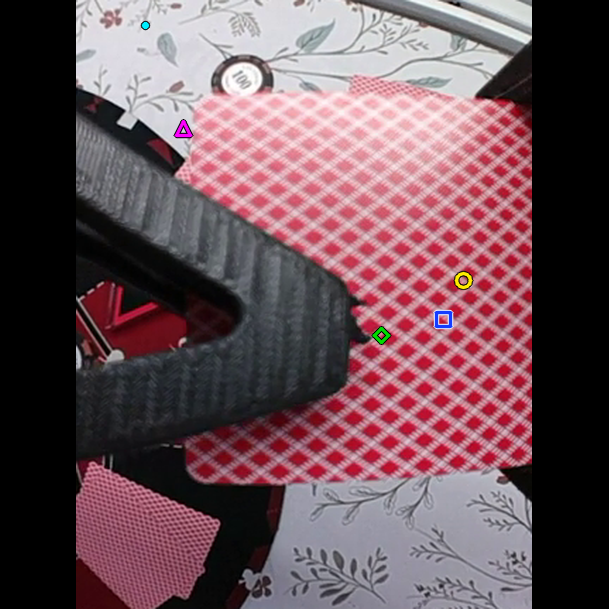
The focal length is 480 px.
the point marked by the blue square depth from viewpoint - 2.8 inches
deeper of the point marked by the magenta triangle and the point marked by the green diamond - The point marked by the magenta triangle
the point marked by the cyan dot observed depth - 11.2 inches
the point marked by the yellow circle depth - 2.8 inches
